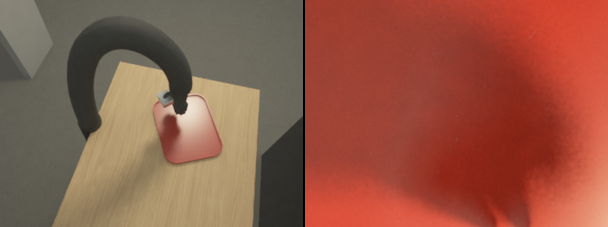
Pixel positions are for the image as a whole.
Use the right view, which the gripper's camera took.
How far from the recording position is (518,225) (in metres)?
0.151

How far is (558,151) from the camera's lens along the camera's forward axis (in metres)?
0.147

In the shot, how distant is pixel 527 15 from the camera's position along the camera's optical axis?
0.143 m

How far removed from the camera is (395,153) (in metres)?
0.152

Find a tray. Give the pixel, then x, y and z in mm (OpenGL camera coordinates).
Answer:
(456,113), at (0, 0, -149)

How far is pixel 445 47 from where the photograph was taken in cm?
14.6

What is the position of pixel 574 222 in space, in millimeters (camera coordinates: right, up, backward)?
(37, -35, -150)

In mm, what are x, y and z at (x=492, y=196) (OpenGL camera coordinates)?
(11, -26, -151)

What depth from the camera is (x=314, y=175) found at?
15.5 cm

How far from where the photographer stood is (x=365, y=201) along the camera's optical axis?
0.155 metres

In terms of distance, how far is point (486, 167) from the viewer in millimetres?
150
